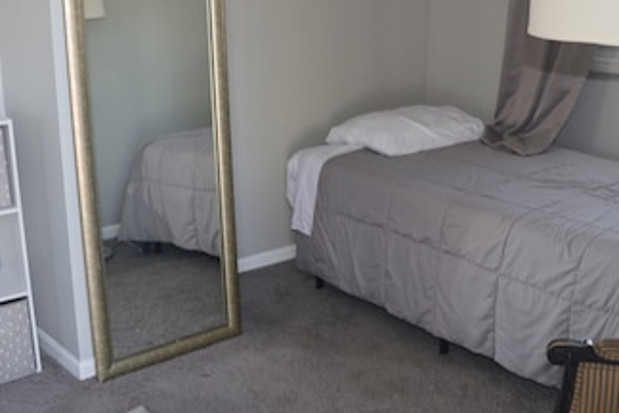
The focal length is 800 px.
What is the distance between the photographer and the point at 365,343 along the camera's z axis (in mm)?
3317

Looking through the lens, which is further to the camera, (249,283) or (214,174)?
(249,283)

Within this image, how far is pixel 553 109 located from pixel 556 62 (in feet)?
0.74

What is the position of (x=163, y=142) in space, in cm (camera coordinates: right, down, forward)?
(-58, -26, 319)

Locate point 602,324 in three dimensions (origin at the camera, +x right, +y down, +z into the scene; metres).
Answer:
(0.95, 0.38, 2.56)

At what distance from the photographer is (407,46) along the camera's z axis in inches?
174

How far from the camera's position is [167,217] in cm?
331

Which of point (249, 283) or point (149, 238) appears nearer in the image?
point (149, 238)

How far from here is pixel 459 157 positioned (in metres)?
3.62

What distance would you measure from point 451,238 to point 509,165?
2.23 ft

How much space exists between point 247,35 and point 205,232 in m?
1.02

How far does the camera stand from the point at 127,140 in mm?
3092

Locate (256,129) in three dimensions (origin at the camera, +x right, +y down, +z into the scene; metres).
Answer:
(-0.26, -0.38, 3.93)

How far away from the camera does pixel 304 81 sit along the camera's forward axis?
159 inches

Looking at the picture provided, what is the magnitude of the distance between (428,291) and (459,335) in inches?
8.3

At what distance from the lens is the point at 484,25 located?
13.6 feet

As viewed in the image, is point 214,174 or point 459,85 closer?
point 214,174

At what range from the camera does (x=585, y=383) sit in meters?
1.78

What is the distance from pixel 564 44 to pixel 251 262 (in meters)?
1.86

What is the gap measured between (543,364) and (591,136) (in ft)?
4.87

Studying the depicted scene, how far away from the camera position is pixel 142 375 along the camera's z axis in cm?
312
